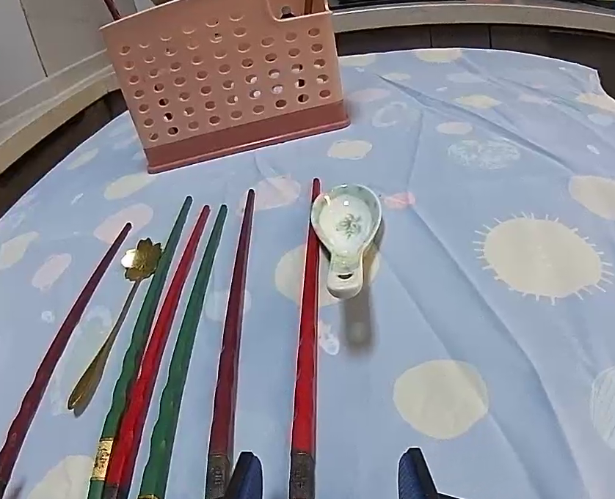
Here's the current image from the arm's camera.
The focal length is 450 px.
Query: Where along the depth axis is the pink perforated plastic utensil holder at (227,74), counting from the camera?
A: 664 millimeters B: 1246 millimeters C: 354 millimeters
Result: C
Query: Which is the more faraway one, the spot at (586,6) or the white ceramic soup spoon at (350,239)?
A: the spot at (586,6) B: the white ceramic soup spoon at (350,239)
Result: A
Query: Range to the bright red chopstick at (304,374)?
A: 168 millimeters B: 353 millimeters C: 1546 millimeters D: 738 millimeters
Result: A
Query: If you measured from the camera, how much farther would the spot at (204,115) be than the spot at (186,311)?
A: 161 millimeters B: 69 millimeters C: 45 millimeters D: 105 millimeters
Result: A
Query: Give the depth of the spot at (351,322) relative to the camera.
A: 29 millimeters B: 190 millimeters C: 54 millimeters D: 101 millimeters
Result: B
Query: Kindly provide the distance between the white ceramic soup spoon at (350,239) and the pink perforated plastic utensil holder at (227,74).
A: 203 millimeters B: 113 millimeters
Result: A
Query: Camera distance of the spot at (332,131)?
A: 226 millimeters B: 385 millimeters C: 1115 millimeters D: 655 millimeters
Result: B
